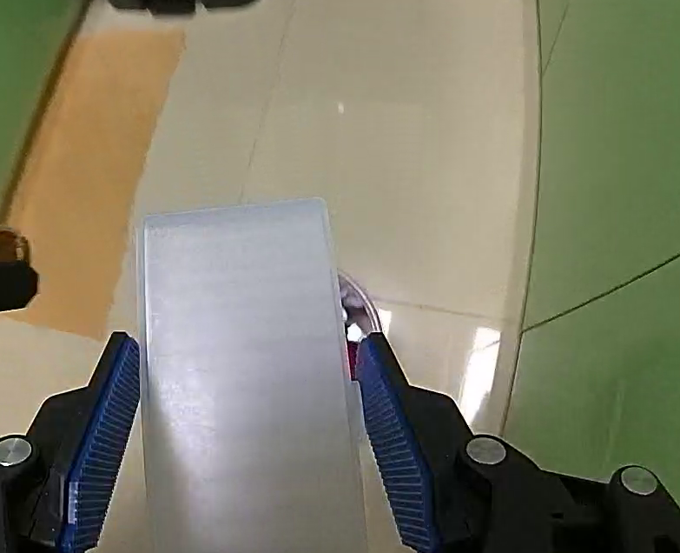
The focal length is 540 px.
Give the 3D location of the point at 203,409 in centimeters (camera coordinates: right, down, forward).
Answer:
(-3.0, 3.1, 11.6)

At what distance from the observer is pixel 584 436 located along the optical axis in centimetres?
37.0

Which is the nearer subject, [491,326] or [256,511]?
[256,511]

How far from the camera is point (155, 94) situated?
2.961 ft

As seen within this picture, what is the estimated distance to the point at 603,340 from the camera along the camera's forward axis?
37.8 cm

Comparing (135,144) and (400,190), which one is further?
(135,144)

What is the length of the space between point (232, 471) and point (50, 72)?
1.078 m

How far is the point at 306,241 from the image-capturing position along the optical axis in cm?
13.0

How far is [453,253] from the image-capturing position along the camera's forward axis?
784 mm

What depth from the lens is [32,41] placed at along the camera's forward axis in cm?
83.5

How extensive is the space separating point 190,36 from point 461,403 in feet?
2.641

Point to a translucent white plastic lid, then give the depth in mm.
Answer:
[250,409], 117 mm

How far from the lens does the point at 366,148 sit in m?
0.833

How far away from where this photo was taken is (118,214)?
0.861m

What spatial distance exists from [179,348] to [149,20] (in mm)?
1038

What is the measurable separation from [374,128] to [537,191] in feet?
0.915

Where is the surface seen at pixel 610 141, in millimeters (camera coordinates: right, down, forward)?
(241, -109, 415)

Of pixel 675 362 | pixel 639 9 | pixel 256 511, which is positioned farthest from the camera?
pixel 639 9
